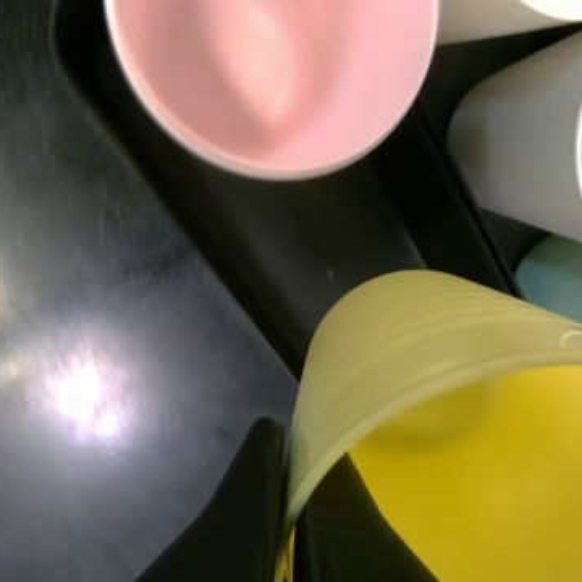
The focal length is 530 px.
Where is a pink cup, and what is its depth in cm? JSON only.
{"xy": [277, 81], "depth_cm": 19.9}
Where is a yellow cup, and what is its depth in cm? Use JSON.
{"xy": [563, 461], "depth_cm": 12.3}
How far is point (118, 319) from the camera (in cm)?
20.8
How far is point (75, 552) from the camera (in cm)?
22.4
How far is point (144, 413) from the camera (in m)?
0.22
